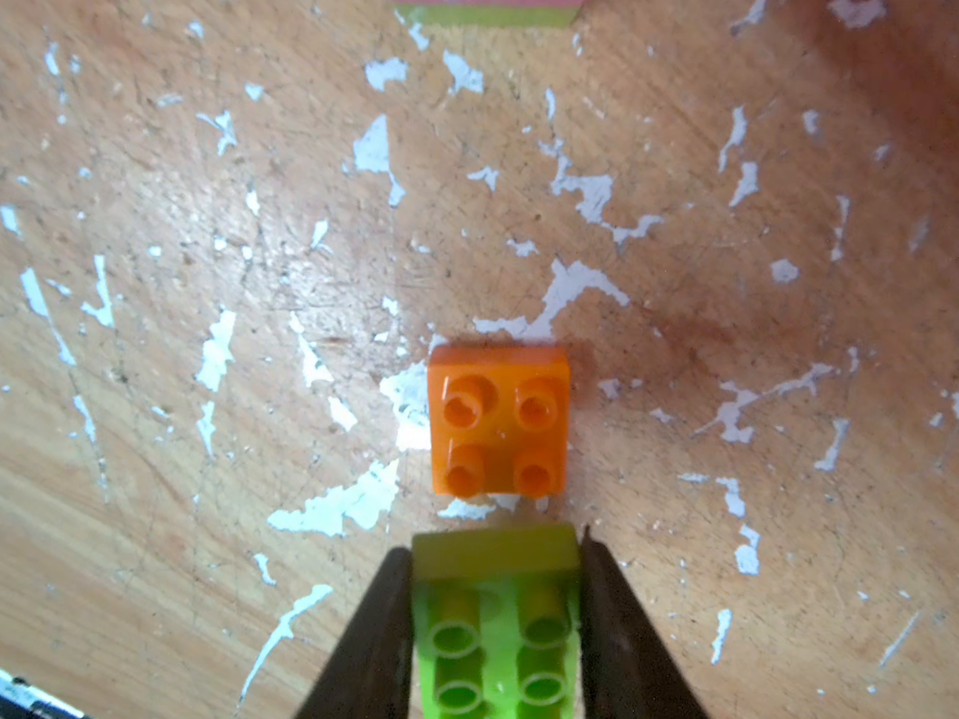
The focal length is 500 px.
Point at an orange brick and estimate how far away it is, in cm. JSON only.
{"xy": [500, 393], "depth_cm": 11.0}
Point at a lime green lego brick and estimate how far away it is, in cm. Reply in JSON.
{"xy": [495, 581], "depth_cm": 8.5}
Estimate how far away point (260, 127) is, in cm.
10.6
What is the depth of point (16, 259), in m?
0.114
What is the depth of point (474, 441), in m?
0.112
